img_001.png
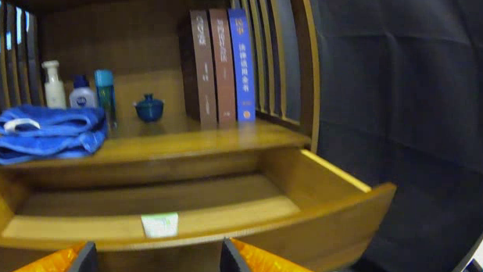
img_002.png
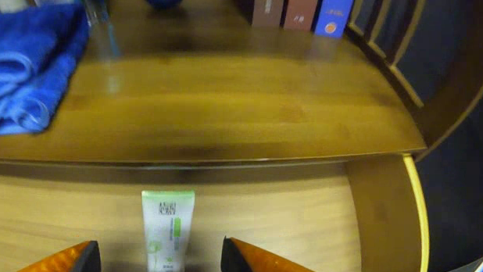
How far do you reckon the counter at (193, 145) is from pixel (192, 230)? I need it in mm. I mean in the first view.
approximately 145 mm
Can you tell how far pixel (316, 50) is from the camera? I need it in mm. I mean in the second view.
approximately 266 mm
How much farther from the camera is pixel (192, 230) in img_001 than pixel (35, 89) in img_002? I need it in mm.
191 mm
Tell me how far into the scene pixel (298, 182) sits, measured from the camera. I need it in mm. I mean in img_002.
approximately 289 mm
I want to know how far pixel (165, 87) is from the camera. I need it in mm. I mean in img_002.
approximately 199 mm
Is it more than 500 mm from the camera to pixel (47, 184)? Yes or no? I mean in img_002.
no
